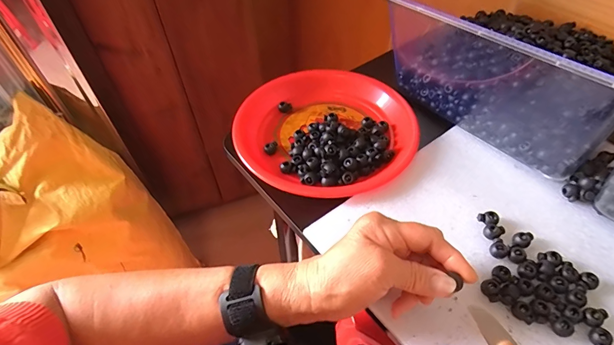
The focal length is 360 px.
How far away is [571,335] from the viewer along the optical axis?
0.303 metres

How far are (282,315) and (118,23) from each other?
0.789 m

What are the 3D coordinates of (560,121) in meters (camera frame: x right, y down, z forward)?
(0.295, -0.059, 0.419)

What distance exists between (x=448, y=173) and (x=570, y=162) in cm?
12.5

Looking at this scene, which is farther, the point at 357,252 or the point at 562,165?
the point at 562,165

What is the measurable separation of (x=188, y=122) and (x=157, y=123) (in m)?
0.082

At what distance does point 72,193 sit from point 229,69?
46.3 cm

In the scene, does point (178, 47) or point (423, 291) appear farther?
point (178, 47)

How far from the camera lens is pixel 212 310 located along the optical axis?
0.292 metres

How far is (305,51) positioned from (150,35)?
47.6 centimetres

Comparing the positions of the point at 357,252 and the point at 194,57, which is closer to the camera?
the point at 357,252

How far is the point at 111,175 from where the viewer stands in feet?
2.649

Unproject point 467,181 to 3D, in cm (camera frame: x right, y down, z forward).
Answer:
(18.3, 1.1, 41.1)

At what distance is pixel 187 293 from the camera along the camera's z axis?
0.980 feet

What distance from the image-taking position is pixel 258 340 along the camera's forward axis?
296 mm

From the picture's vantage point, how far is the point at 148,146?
1039mm

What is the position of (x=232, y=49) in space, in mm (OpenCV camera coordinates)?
(-185, -307, 896)

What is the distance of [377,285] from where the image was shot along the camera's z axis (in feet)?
0.891

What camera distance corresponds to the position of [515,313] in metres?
0.309

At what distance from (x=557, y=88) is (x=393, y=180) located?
23.0cm

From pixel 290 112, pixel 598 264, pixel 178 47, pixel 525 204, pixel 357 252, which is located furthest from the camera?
pixel 178 47

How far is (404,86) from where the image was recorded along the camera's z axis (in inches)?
20.64

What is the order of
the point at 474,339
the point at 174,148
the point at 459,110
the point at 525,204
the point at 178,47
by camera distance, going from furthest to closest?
the point at 174,148, the point at 178,47, the point at 459,110, the point at 525,204, the point at 474,339
